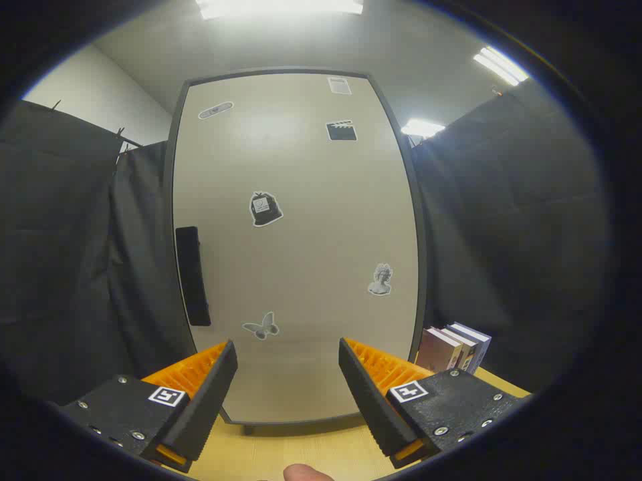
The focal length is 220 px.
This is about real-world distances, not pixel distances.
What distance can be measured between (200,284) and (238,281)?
0.054 metres

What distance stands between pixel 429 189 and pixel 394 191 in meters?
0.824

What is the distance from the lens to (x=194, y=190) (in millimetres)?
259

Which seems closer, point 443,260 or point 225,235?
point 225,235

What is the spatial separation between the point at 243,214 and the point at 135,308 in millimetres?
1151

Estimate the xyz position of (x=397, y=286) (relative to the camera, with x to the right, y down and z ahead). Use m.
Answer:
(0.114, 0.075, 0.302)

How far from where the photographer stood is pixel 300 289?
0.280 metres

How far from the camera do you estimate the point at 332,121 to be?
29.4cm

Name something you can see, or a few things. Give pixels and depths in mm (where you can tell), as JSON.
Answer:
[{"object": "shut cabinet door", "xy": [297, 247], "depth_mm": 280}, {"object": "wooden table", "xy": [291, 451]}, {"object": "dark handle", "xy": [192, 274], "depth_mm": 223}]

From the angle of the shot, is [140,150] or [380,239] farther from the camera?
[140,150]

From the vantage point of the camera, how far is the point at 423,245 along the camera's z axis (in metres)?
0.305

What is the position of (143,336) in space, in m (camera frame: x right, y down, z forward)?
(-0.959, 0.612, 0.799)

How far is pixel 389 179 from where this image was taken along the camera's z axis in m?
0.301

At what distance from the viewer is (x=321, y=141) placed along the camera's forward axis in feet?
0.950

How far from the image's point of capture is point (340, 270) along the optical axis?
0.289 m

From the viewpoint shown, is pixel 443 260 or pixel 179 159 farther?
pixel 443 260

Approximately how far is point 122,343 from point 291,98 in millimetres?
1413

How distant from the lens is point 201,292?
0.739ft
